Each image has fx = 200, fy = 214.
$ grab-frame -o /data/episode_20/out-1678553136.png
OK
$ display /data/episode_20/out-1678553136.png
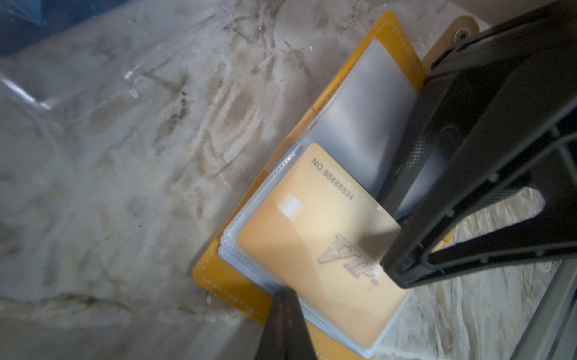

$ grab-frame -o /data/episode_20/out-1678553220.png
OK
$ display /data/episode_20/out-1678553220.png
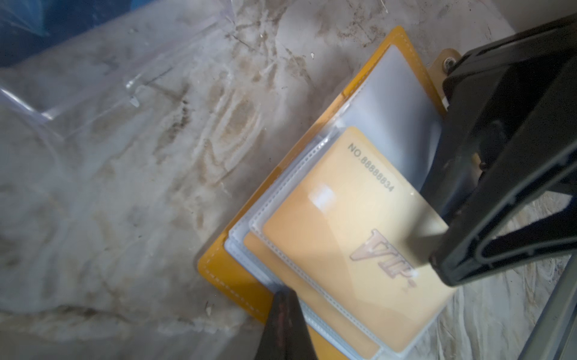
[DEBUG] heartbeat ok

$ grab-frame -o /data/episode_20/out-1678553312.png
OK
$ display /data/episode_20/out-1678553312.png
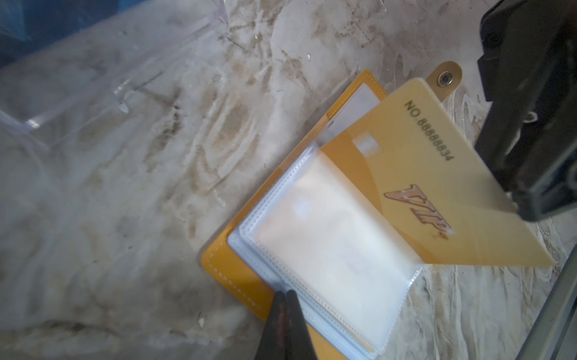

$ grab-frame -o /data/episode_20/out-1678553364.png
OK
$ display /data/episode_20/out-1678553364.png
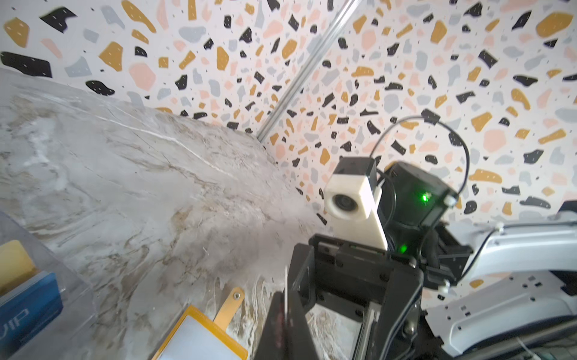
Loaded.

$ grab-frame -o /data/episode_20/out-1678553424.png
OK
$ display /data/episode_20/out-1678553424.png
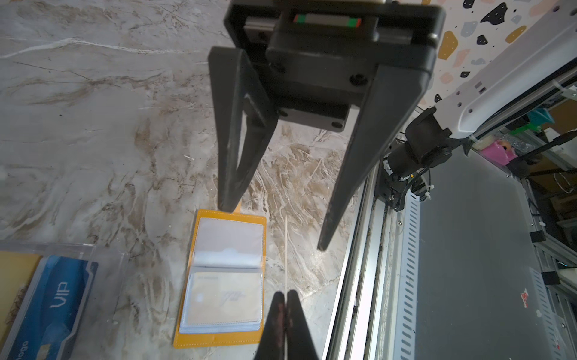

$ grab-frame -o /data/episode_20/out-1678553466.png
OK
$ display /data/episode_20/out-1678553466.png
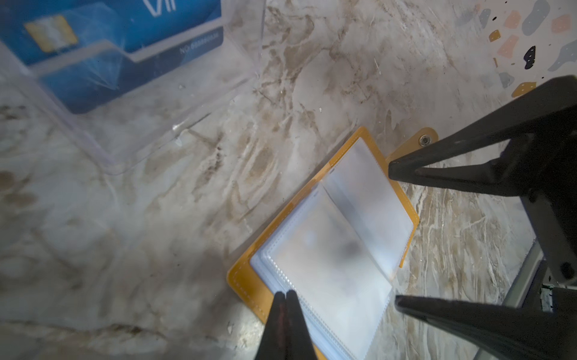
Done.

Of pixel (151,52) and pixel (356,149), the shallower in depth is pixel (151,52).
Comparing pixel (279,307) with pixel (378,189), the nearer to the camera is pixel (279,307).
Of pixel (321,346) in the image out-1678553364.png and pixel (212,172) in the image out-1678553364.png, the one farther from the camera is pixel (212,172) in the image out-1678553364.png.
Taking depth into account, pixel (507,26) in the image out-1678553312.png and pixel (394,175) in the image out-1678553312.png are 3 inches apart.
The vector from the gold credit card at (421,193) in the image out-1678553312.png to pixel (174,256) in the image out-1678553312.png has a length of 4 inches.
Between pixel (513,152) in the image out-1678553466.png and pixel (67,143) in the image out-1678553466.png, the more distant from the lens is pixel (513,152) in the image out-1678553466.png.
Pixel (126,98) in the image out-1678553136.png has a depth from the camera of 4 inches.
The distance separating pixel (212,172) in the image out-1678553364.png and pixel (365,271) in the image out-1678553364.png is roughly 17 inches.
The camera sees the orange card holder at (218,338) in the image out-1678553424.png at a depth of 10 inches.
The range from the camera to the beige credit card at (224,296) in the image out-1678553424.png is 10 inches.
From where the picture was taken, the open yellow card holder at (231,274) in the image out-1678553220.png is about 4 inches away.
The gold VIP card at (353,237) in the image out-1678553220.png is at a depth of 3 inches.
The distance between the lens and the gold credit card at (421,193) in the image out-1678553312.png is 4 inches.
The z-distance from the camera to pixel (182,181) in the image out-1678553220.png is 4 inches.
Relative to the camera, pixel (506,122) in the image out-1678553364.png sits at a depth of 22 inches.
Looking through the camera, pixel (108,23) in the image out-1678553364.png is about 15 inches away.
